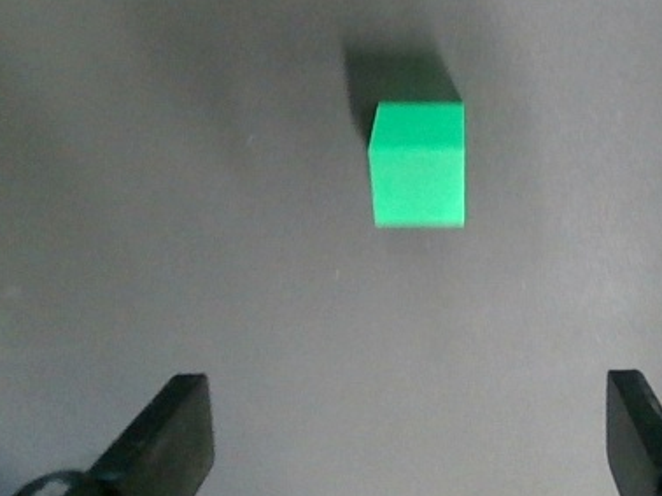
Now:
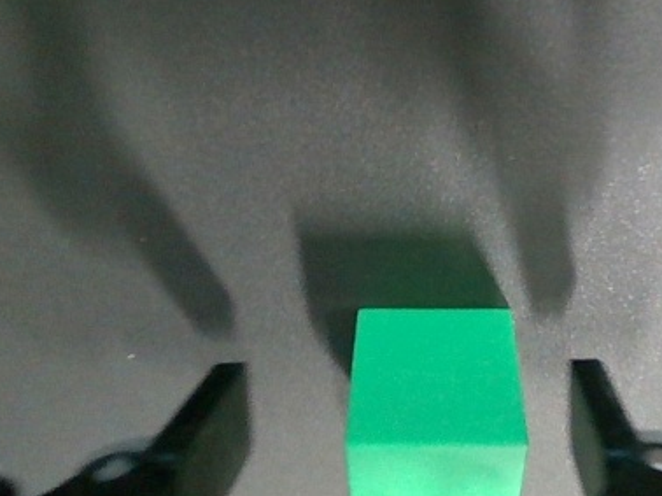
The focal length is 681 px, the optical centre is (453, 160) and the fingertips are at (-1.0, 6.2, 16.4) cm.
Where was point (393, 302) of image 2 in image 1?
[396, 98]
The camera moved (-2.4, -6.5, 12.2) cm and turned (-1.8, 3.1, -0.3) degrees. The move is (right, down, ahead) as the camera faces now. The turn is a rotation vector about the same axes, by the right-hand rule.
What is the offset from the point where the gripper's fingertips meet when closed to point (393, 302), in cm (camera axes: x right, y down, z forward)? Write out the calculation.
Same point in image 1: (396, 98)
Lens distortion: small
Corrected for the turn = (396, 98) rotated by (1.8, -3.1, 0.3) degrees = (359, 76)
Shift in y = 76 - 302 = -226 px
Pixels from centre = 76 - 160 = -84 px
Depth = (focal length * move down - pixels from centre * move ahead) / shift = (681 * (-6.5) - (-84) * 12.2) / (-226) = (-4426.5 - (-1024.8)) / (-226) = -3401.7 / (-226) = 15.1 cm
Right of the camera = (x - centre x) * depth / focal length = (393 - 453) * 15.1 / 681 = -1.3 cm
Down from the camera = (y - centre y) * depth / focal length = (302 - 160) * 15.1 / 681 = 3.1 cm
From the fingertips = (right, down, depth) - fingertips = (-1.3, 3.1, 15.1) - (-1.0, 6.2, 16.4) = (-0.3, -3.1, -1.3) cm
Between the fingers? no
